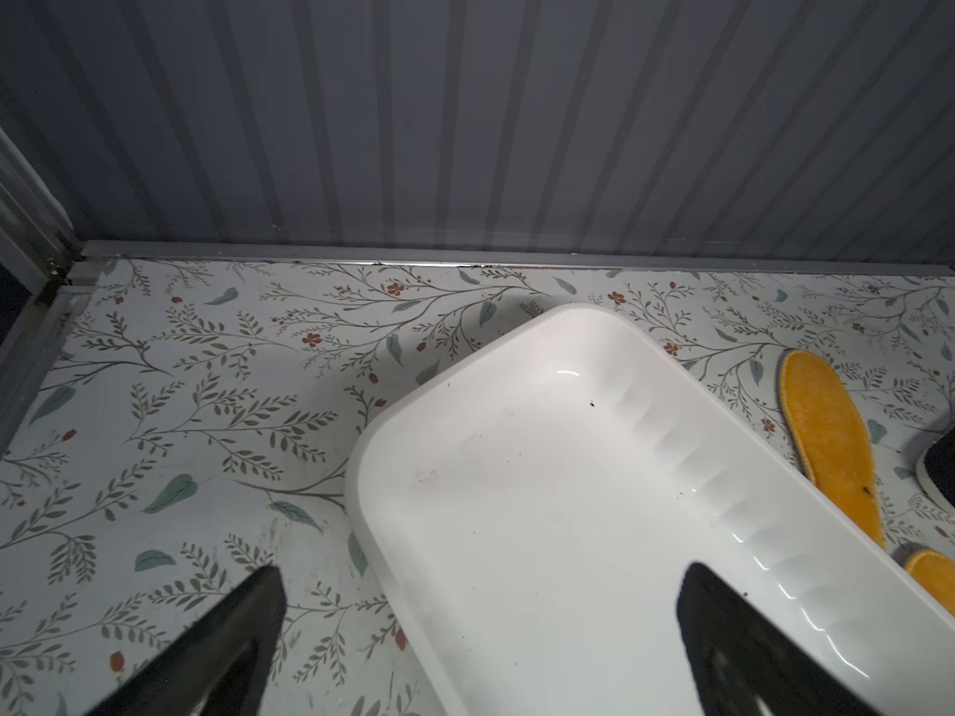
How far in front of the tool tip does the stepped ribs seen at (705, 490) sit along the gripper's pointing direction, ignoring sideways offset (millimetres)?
Roughly 173mm.
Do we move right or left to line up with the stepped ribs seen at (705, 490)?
Right, I think.
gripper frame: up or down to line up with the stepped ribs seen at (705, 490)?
Go down.
